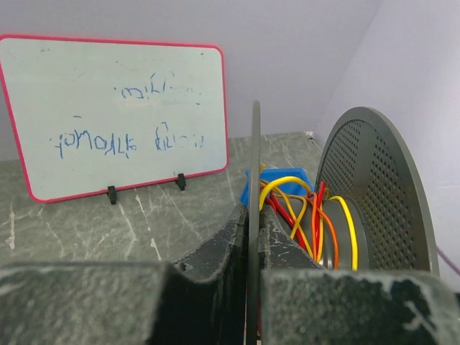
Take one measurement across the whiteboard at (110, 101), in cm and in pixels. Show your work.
Real size ≈ 29.7 cm
Edge pixels: (108, 40), (115, 188)
Apparent size = √((115 - 108)² + (188 - 40)²) = 148 px
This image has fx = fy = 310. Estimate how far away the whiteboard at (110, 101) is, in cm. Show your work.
Distance from the camera = focal length × real size / apparent size = 310 × 29.7 / 148 = 62.2 cm
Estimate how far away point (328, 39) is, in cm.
86.2
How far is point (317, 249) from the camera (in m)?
0.166
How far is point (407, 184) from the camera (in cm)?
13.3
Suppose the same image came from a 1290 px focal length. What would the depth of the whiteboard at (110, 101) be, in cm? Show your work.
Distance from the camera = focal length × real size / apparent size = 1290 × 29.7 / 148 = 258.9 cm
